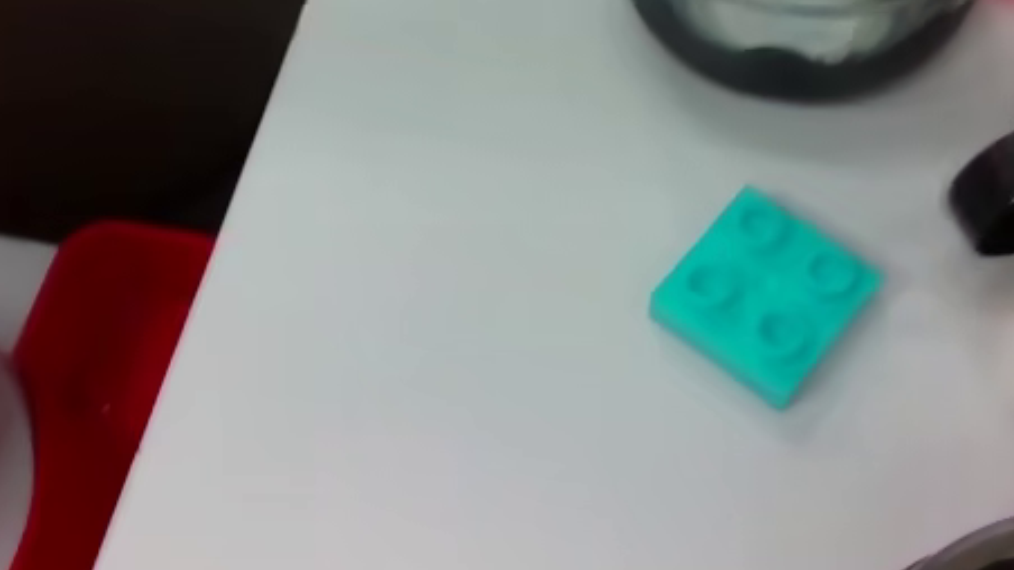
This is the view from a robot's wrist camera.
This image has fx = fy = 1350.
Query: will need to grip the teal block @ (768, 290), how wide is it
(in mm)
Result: 30 millimeters.
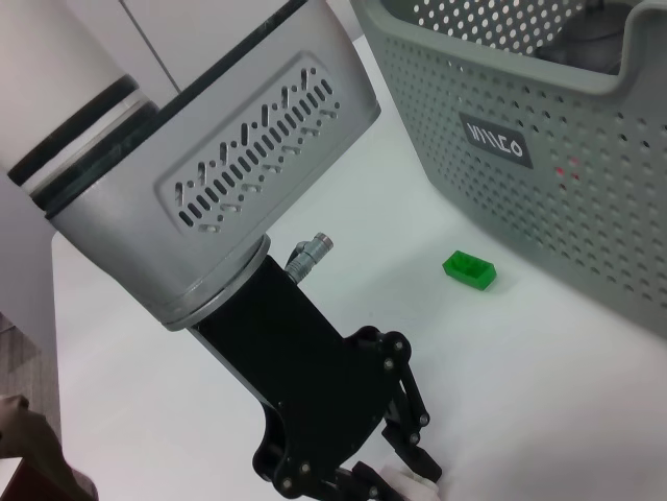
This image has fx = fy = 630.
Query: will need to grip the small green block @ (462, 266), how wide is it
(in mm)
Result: 18 millimeters.
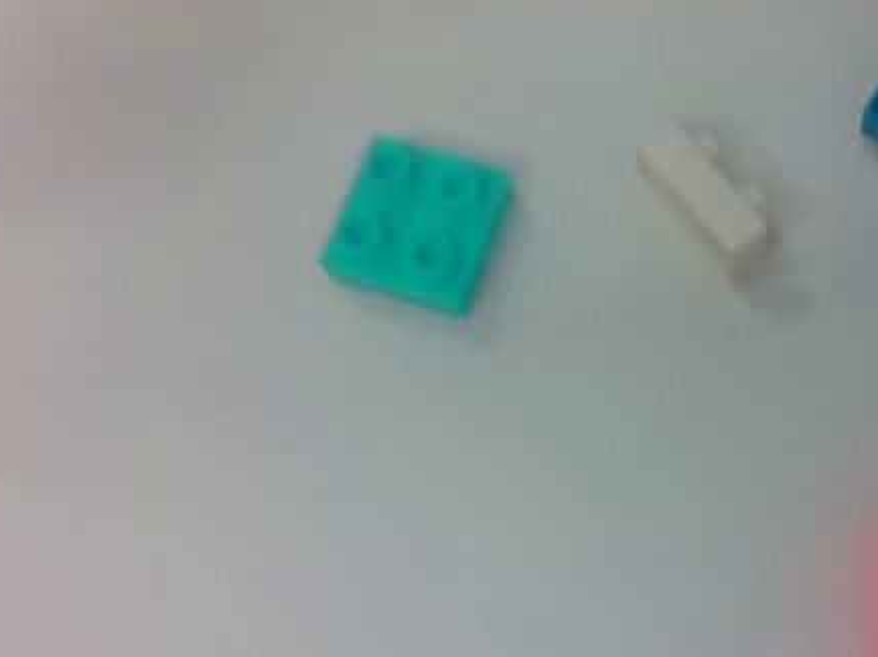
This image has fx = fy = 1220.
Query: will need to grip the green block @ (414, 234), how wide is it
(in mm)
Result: 32 millimeters.
